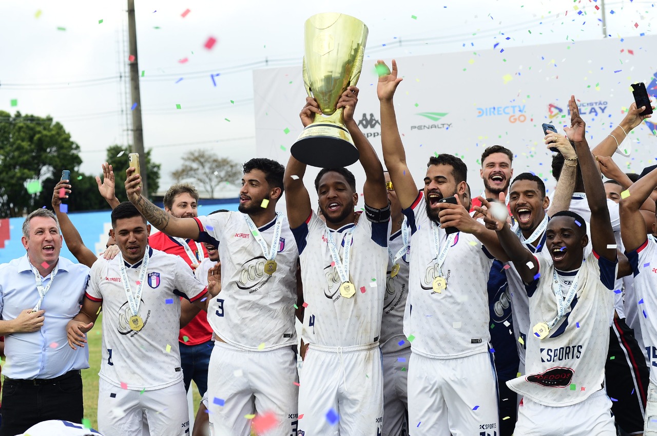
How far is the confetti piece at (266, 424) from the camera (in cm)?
451.2
